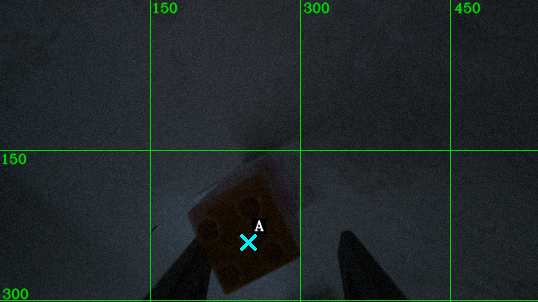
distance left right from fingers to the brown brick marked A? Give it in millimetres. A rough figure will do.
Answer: 11 mm left.
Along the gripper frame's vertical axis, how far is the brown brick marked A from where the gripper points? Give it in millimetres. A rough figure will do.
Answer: 12 mm up.
